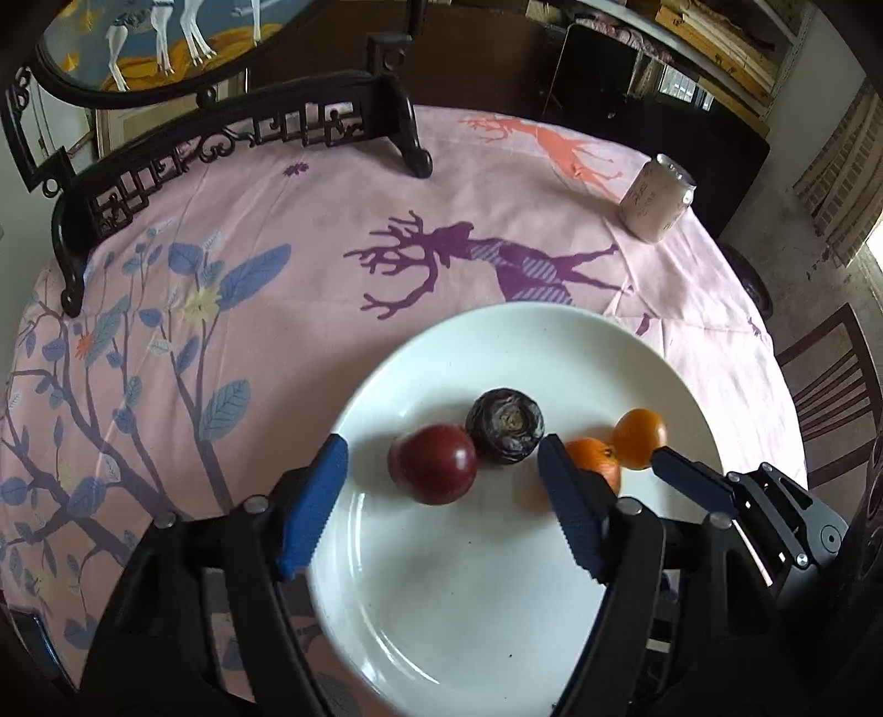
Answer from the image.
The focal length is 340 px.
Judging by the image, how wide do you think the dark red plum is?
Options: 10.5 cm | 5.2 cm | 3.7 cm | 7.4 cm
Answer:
3.7 cm
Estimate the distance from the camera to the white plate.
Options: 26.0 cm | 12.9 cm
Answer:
12.9 cm
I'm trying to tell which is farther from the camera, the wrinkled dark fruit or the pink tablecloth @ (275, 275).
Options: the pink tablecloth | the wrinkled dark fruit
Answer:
the pink tablecloth
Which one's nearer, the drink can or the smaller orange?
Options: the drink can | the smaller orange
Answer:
the smaller orange
